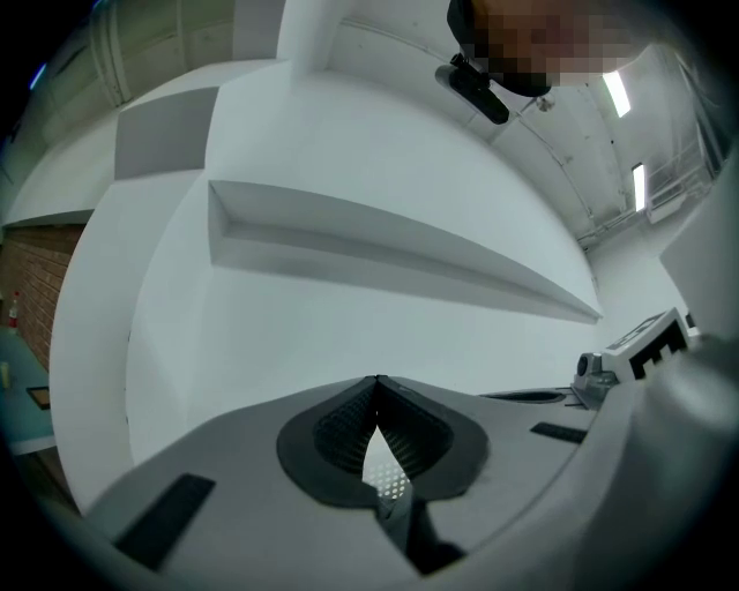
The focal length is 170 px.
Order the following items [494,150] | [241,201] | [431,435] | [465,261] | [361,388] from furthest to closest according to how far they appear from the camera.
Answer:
[494,150], [465,261], [241,201], [361,388], [431,435]

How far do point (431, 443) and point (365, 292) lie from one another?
435 mm

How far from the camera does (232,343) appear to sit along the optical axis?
13.27 inches

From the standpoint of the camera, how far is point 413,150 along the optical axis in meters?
0.550

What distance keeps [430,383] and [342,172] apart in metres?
0.630

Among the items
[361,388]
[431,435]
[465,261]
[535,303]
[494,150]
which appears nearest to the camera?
[431,435]

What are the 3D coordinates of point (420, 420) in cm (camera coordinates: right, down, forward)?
(2.2, 5.8, 6.9)

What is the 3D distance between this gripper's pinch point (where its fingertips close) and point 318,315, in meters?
0.349

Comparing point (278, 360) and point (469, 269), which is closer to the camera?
point (278, 360)

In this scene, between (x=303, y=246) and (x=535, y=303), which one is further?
(x=535, y=303)

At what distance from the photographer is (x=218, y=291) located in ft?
1.161

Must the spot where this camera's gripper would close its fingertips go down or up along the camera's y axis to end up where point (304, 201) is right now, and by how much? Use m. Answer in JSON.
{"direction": "up", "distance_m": 0.270}

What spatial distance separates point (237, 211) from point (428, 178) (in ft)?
1.945

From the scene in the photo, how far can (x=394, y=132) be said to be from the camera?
0.560m

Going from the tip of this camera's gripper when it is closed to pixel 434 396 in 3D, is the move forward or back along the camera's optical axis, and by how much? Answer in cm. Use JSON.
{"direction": "back", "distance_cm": 3.3}

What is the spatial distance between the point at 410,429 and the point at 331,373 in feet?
1.196

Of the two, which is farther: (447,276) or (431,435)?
(447,276)

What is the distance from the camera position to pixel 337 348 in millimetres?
420

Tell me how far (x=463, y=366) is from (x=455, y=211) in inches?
20.12

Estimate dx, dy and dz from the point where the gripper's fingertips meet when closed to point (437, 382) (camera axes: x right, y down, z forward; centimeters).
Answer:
(18.8, 21.5, 36.9)

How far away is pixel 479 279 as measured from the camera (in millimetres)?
677

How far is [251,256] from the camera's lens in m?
0.405

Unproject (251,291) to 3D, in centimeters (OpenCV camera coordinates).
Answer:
(-30.3, -0.7, 38.5)

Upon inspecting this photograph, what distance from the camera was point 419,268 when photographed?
0.578 m

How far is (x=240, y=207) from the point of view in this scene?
36.0 centimetres

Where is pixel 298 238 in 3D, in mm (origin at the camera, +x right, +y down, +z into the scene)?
(-211, -160, 465)

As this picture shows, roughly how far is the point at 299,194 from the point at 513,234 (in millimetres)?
833
